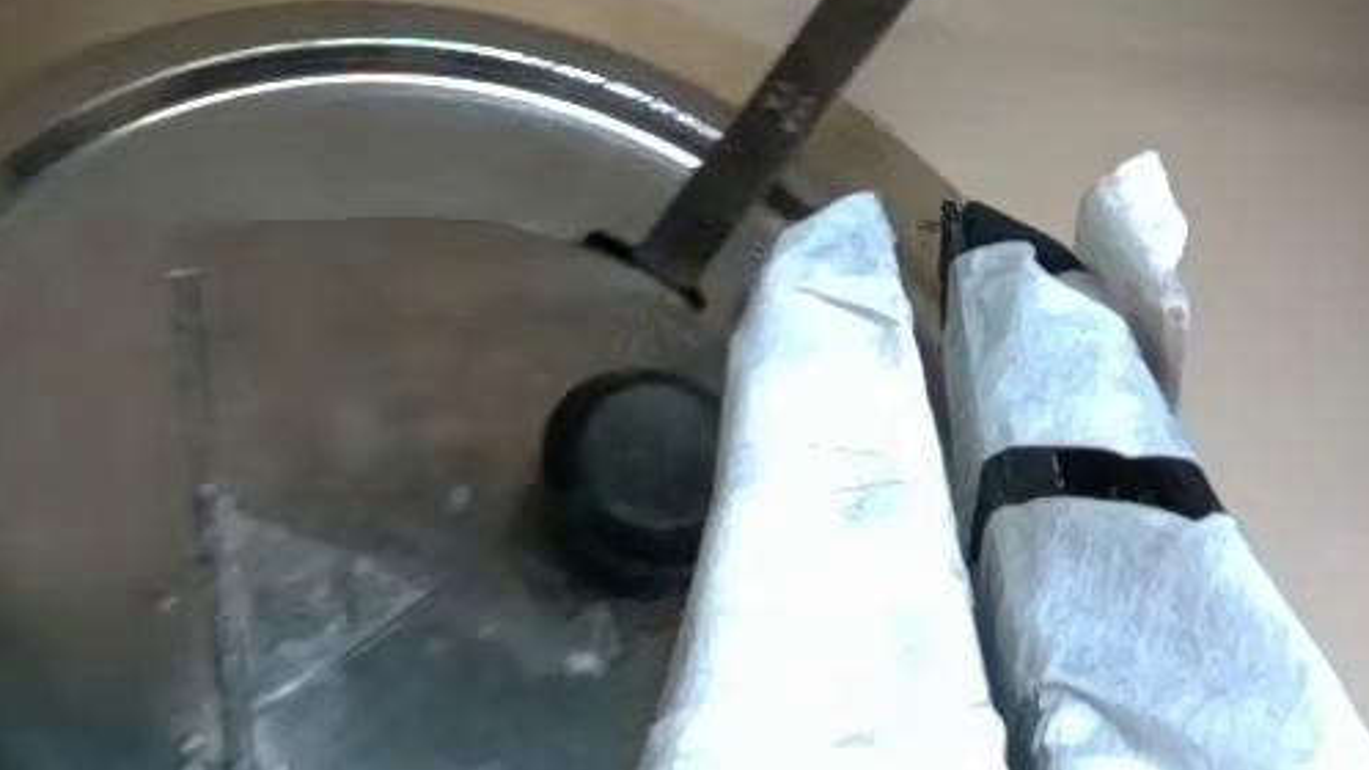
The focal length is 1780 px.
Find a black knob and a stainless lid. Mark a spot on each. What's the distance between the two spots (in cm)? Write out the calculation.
Black knob: pixel (633, 422), depth ≈ 33.2 cm
Stainless lid: pixel (144, 655), depth ≈ 29.4 cm
Offset across the image ≈ 8.7 cm
Depth offset = 33.2 - 29.4 = 3.8 cm
Total distance = √(offset across the image² + depth offset²) = √(8.7² + 3.8²) = 9.5 cm
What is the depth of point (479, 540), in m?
0.325
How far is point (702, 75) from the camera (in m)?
0.405
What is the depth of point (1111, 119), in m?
0.461
